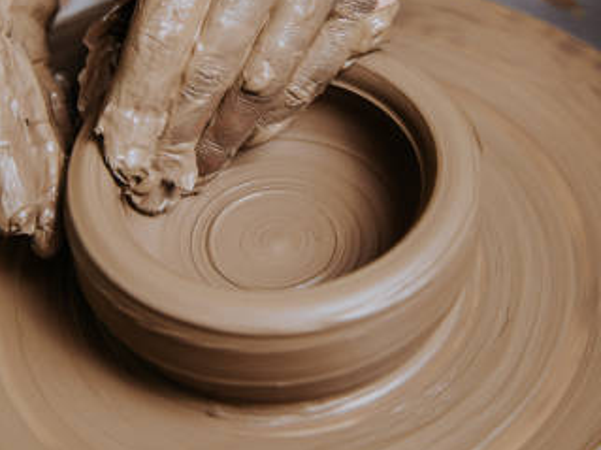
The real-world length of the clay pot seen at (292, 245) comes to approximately 15.5 centimetres.
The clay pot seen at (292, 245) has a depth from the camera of 59.1 centimetres.
